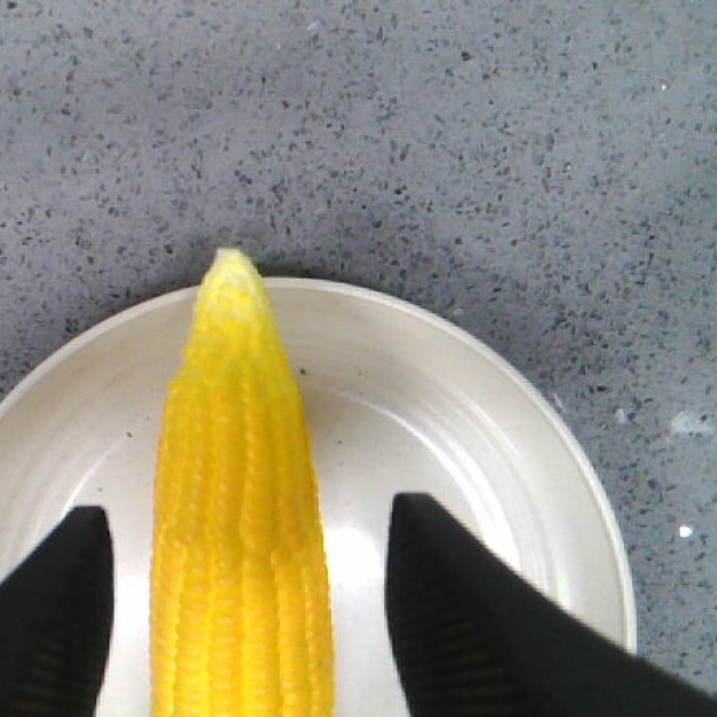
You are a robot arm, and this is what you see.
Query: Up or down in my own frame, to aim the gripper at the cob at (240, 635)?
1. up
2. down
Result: 2.
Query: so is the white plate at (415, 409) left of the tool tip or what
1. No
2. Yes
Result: 1.
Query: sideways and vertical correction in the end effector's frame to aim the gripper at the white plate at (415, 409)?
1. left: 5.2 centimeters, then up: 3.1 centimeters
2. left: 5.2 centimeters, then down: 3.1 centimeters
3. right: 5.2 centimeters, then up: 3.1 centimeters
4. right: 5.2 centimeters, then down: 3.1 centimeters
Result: 4.
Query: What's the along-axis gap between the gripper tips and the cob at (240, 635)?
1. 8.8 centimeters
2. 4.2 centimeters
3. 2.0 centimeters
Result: 2.
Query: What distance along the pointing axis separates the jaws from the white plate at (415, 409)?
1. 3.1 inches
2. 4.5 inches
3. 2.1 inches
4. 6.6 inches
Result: 2.
